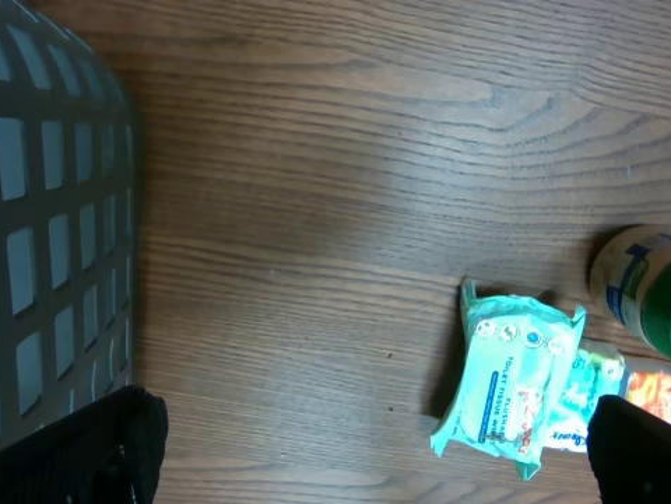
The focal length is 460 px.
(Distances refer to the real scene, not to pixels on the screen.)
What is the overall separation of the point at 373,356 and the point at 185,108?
7.79 inches

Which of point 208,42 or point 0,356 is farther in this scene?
point 208,42

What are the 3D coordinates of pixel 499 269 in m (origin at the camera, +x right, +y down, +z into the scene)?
(0.109, 0.012, 0.294)

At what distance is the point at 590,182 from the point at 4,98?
0.29 m

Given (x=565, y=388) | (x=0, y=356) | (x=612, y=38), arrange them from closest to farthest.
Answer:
(x=0, y=356) < (x=612, y=38) < (x=565, y=388)

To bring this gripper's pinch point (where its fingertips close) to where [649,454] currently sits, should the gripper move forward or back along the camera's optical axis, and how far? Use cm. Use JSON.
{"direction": "back", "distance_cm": 2.4}

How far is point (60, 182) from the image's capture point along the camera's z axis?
17.5cm

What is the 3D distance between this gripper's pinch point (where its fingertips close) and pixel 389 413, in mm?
246

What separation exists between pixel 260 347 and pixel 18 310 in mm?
177

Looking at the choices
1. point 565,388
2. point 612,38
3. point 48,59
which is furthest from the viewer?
point 565,388

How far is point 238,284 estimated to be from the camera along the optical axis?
0.993 ft

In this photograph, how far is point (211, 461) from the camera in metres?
0.34

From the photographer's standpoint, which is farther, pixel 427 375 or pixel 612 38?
pixel 427 375

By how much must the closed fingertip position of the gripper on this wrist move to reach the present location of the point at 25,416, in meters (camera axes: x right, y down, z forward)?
(-0.111, 0.022, 0.066)

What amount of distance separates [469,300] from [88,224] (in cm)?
21.5

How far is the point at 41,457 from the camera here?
0.225 feet

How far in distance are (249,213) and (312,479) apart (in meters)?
0.20

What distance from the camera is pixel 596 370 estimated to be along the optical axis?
0.28 meters

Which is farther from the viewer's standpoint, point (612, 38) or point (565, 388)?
point (565, 388)

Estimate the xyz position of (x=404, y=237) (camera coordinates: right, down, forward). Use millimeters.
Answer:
(45, -9, 291)

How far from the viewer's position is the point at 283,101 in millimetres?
272

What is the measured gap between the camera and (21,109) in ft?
0.48

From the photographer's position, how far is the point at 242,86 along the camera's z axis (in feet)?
0.89

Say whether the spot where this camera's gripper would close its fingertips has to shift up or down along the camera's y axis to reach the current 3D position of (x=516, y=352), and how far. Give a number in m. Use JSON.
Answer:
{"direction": "down", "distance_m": 0.029}

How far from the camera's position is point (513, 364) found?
0.28 meters

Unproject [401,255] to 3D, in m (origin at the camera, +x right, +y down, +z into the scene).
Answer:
(0.044, 0.002, 0.294)

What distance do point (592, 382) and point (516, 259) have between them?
0.310ft
